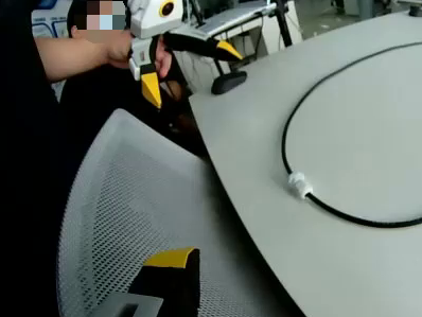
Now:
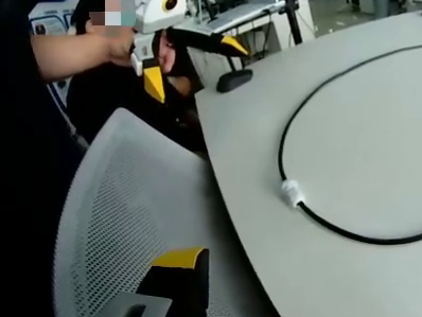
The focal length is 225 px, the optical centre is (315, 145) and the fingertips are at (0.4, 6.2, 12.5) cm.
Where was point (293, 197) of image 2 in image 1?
[301, 189]
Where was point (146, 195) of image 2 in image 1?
[150, 195]
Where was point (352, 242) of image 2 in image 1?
[361, 227]
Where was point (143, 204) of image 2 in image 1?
[147, 203]
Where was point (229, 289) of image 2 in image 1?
[240, 283]
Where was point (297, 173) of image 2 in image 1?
[302, 166]
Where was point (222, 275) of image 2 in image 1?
[231, 269]
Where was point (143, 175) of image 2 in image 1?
[145, 175]
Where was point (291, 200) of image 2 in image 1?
[299, 191]
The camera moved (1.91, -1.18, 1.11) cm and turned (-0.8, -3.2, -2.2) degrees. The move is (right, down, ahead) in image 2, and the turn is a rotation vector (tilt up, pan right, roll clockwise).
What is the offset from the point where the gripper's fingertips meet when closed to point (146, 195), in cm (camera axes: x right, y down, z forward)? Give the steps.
Same point in image 1: (150, 195)
Lens distortion: too large to triangulate
Depth ≈ 22.0 cm
Right of the camera ≈ -21.3 cm
Down from the camera ≈ 6.4 cm
From the fingertips = (right, down, depth) − fingertips = (-21.3, 6.4, 22.0) − (0.4, 6.2, 12.5) = (-21.7, 0.2, 9.5) cm
Would closing now pinch that exact spot? no
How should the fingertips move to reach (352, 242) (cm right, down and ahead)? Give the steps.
Same point in image 1: (361, 227)
Lens distortion: small
With the camera's turn undone = (361, 227) rotated by (0.8, 3.2, 2.2) degrees = (371, 226)
Disparity in x = 371 − 352 = 19 px
Pixels from centre = 371 − 315 = 56 px
Depth = (focal length × move right − pixels from centre × move ahead) / disparity = (225 × 1.91 − 56 × 1.11) / 19 = (429.75 − 62.16) / 19 = 367.59 / 19 = 19.3 cm
Right of the camera ≈ 3.5 cm
Down from the camera ≈ 9.1 cm
From the fingertips = (right, down, depth) − fingertips = (3.5, 9.1, 19.3) − (0.4, 6.2, 12.5) = (3.1, 2.9, 6.8) cm
Would closing now pinch that exact spot? no
